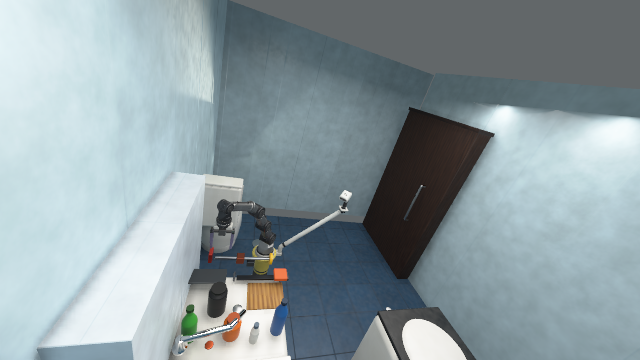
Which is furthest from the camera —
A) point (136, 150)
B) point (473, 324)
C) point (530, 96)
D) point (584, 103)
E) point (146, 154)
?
point (473, 324)

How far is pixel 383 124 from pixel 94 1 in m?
3.421

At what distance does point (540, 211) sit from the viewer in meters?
1.861

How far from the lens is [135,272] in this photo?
0.697 meters

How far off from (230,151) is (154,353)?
270.9cm

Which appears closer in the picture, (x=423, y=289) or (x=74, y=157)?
(x=74, y=157)

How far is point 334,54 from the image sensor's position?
2930 mm

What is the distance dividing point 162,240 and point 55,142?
47.3 cm

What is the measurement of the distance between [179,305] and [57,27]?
1.112 m

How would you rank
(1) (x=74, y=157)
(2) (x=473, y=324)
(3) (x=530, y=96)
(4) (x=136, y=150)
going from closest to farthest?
(1) (x=74, y=157)
(4) (x=136, y=150)
(3) (x=530, y=96)
(2) (x=473, y=324)

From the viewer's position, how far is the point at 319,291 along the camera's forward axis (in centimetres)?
255.9

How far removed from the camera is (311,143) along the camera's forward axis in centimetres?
341.6

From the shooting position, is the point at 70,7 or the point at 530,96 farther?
the point at 530,96

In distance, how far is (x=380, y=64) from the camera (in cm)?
312.3

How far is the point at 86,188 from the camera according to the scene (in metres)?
0.578

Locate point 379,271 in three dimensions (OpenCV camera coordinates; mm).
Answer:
(816, 1254, 3109)

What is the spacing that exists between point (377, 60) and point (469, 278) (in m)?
2.849

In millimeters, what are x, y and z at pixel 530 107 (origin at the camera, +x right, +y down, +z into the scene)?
(1879, -647, 2025)

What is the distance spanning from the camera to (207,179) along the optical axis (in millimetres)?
2121

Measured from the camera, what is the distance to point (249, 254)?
9.079ft

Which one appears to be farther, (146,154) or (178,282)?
(178,282)

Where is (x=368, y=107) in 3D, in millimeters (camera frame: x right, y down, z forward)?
(720, -1076, 3367)

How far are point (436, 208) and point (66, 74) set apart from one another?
286.1cm
